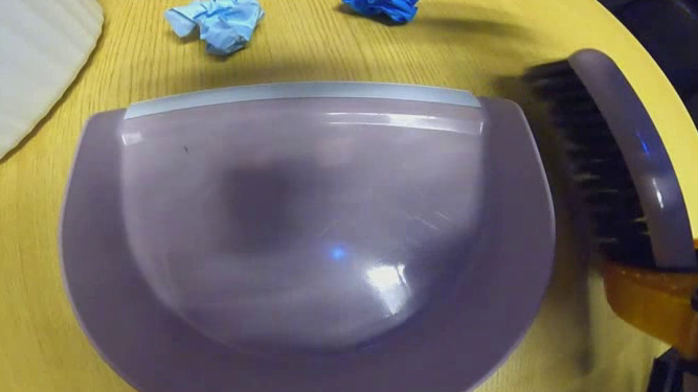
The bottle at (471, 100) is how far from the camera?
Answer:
I can't tell, because I don't see any bottle.
Which is farther from the spot the photo was taken from, the pale blue paper ball or the spot at (85, 234)?
Answer:
The pale blue paper ball is the more distant one.
I'd like the distance from the camera to the spot at (423, 74).
Answer:
It's 19.7 cm away.
Along the viewing direction, how far away is the lilac dustpan at (306, 239)?
Answer:
It's roughly 14.4 cm from the lens.
Work out which of the spot at (447, 84) and the spot at (137, 169) is closer to the camera.
Answer:
Looks like the spot at (137, 169).
